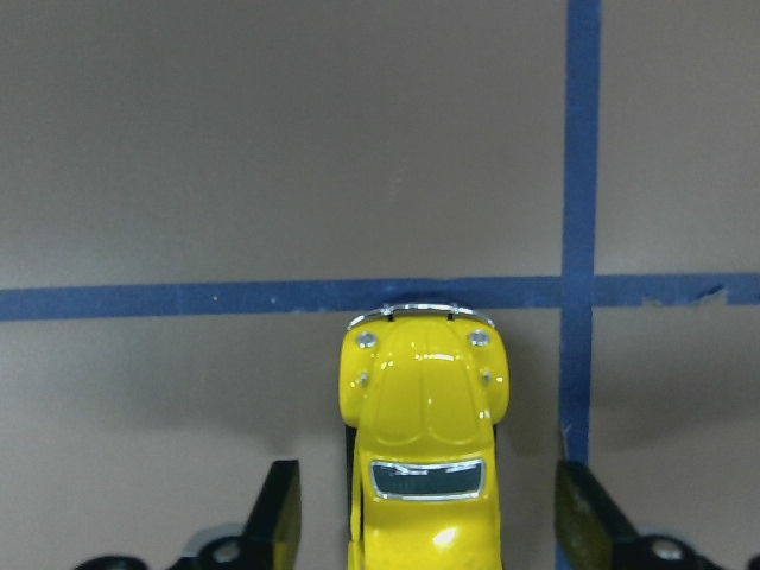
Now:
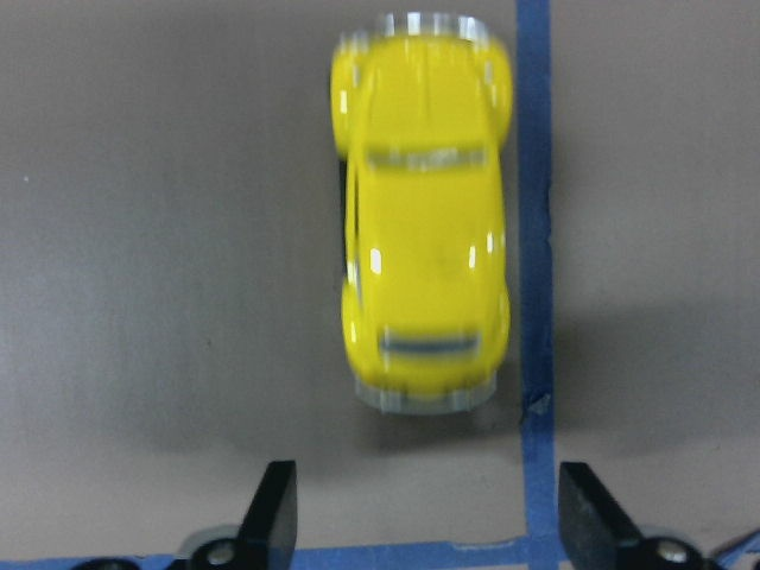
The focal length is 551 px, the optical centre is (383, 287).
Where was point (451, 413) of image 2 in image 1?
out of view
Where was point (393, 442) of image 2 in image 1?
out of view
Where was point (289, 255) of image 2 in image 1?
out of view
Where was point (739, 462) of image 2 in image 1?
out of view
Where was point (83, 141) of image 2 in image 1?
out of view
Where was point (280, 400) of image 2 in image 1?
out of view
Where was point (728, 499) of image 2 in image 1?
out of view
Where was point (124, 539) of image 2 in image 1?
out of view
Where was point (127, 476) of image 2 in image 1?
out of view
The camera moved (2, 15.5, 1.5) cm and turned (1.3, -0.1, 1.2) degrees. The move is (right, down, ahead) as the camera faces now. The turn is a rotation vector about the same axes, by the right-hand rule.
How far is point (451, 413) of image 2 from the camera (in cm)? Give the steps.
In image 1: out of view, so can't triangulate
Estimated depth ~ 17.6 cm
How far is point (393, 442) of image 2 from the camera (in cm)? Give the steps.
In image 1: out of view, so can't triangulate
Estimated depth ~ 17.6 cm
